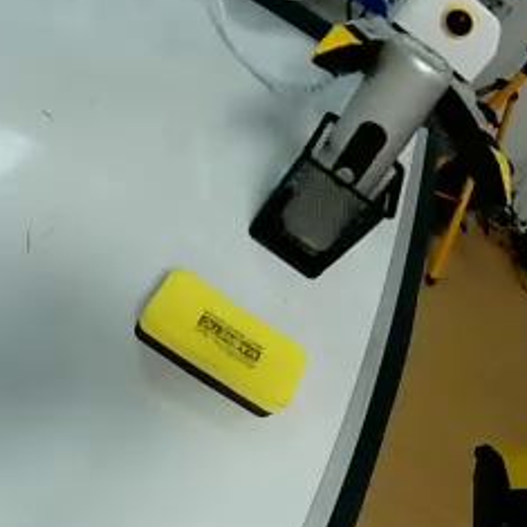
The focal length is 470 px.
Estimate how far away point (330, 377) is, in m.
0.341
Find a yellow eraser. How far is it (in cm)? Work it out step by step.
Position in the image: (229, 348)
Edges: (153, 298), (295, 393)
Size in the image = √((295 − 153)² + (393 − 298)²) = 171 px
Real size ≈ 10.9 cm
Depth = focal length × real size ÷ size in the image = 470 × 10.9 ÷ 171 = 30.0 cm
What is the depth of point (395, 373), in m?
0.371
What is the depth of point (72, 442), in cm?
24.7
